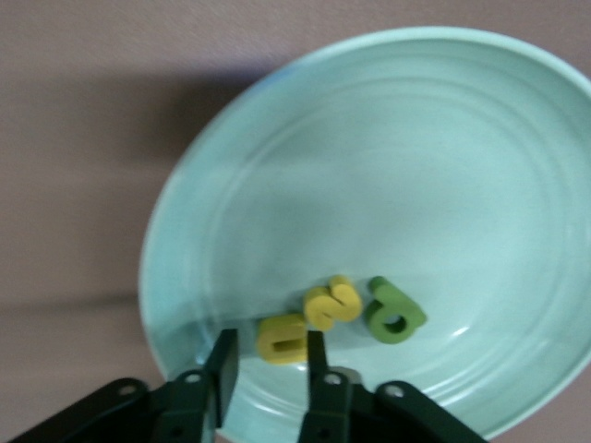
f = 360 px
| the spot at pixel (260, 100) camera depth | 12.0 centimetres |
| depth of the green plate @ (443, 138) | 14.3 centimetres |
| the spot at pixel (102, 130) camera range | 13.5 centimetres |
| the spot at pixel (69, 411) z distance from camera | 10.1 centimetres |
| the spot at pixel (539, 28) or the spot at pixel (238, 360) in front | The spot at pixel (539, 28) |
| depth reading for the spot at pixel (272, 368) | 17.6 centimetres |
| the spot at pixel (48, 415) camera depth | 18.6 centimetres |
